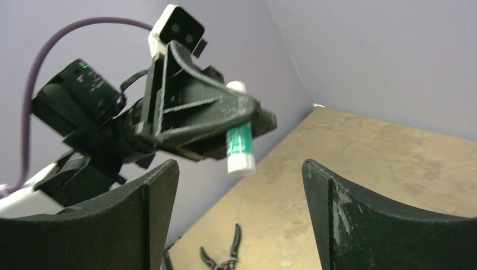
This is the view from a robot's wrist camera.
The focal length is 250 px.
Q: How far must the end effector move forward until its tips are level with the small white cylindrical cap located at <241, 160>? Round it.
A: Roughly 2 centimetres.
